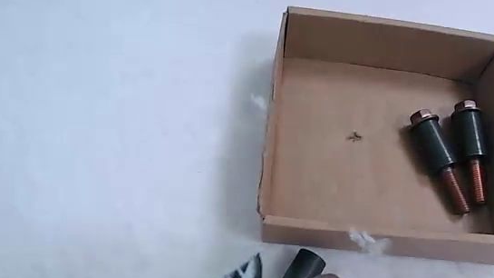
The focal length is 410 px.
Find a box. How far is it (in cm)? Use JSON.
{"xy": [394, 237], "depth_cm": 22.8}
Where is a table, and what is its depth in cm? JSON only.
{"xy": [103, 151], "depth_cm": 27.8}
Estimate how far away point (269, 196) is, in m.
0.27
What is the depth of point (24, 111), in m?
0.29
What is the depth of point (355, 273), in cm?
25.8
